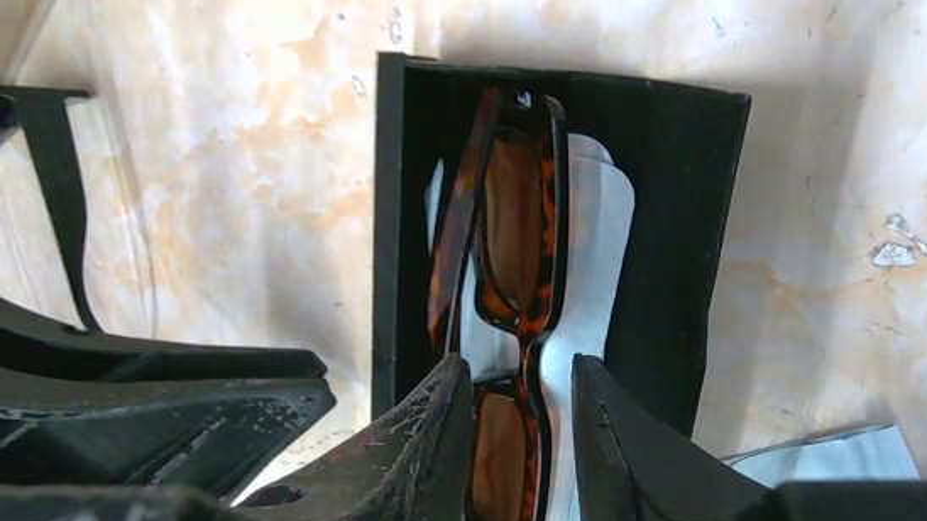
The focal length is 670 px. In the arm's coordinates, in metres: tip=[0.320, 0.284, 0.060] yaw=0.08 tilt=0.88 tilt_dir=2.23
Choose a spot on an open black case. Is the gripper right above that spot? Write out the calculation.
Open black case: pixel (677, 237)
Going straight down, the gripper lands at: (593, 334)
Gap right in the picture: about 0.020 m
Gap up in the picture: about 0.027 m
Picture right, in the arm's axes = (cos(yaw), sin(yaw)) = (cos(0.08), sin(0.08)) = (0.997, 0.080)
Picture up, in the arm's axes = (-sin(yaw), cos(yaw)) = (-0.080, 0.997)
Move = gap right * picture right + gap up * picture up = 0.020 * (0.997, 0.080) + 0.027 * (-0.080, 0.997) = (0.018, 0.029) m
Goal = tip + move = (0.320, 0.284) + (0.018, 0.029) = (0.338, 0.313) m
Length of the move = sqrt(0.018^2 + 0.029^2) = 0.034 m
Lined up (within 0.02 m)? 0.034 >= 0.02, so no
